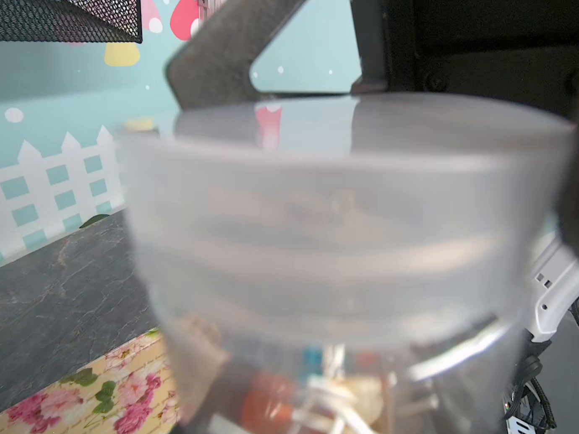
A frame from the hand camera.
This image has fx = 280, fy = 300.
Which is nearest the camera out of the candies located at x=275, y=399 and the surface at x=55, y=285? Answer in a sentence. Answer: It looks like the candies located at x=275, y=399 is nearer.
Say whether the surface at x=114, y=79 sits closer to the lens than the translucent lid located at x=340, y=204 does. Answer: No.
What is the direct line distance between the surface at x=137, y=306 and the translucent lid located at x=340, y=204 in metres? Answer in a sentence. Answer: The distance is about 0.512 meters.
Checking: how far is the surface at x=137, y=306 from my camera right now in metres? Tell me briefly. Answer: Roughly 0.485 meters.
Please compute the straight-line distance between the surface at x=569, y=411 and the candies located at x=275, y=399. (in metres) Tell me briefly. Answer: Roughly 0.629 meters in a straight line.
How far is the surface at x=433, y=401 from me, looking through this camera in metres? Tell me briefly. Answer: 0.050 meters, roughly.
